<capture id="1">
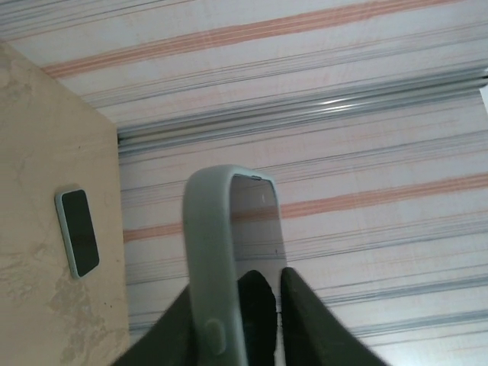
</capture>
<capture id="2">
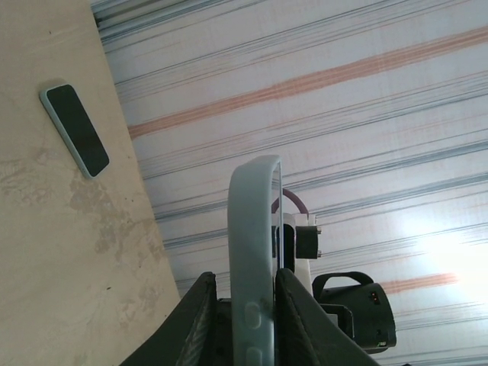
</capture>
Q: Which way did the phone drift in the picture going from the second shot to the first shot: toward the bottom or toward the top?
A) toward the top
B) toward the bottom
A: B) toward the bottom
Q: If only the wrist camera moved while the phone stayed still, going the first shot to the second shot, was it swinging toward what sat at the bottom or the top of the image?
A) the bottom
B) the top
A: A) the bottom
